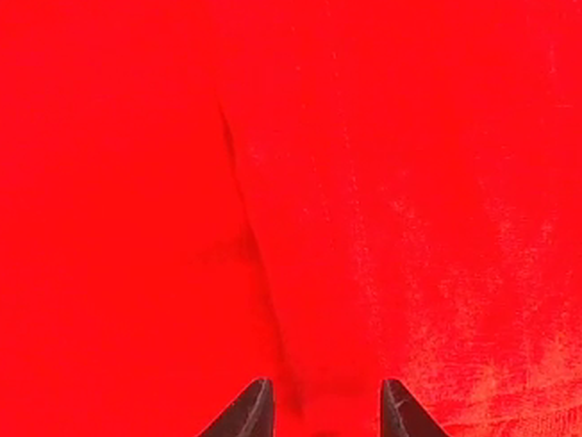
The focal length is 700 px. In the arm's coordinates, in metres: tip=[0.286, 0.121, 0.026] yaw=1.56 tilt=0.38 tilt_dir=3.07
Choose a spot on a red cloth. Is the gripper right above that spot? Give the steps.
Red cloth: at (557, 170)
Where the gripper would land: (324, 374)
Error right in the picture ≈ 0.046 m
Error up in the picture ≈ 0.045 m
Picture right, in the arm's axes = (cos(yaw), sin(yaw)) = (cos(1.56), sin(1.56)) = (0.011, 1.000)
Picture up, in the arm's axes = (-sin(yaw), cos(yaw)) = (-1.000, 0.011)
Move = error right × picture right + error up × picture up = 0.046 × (0.011, 1.000) + 0.045 × (-1.000, 0.011) = (-0.044, 0.046) m
Target = tip + move = (0.286, 0.121) + (-0.044, 0.046) = (0.242, 0.167) m
Length of the move = √((-0.044)² + 0.046²) = 0.064 m
Lined up (within 0.02 m)? 0.064 ≥ 0.02, so no
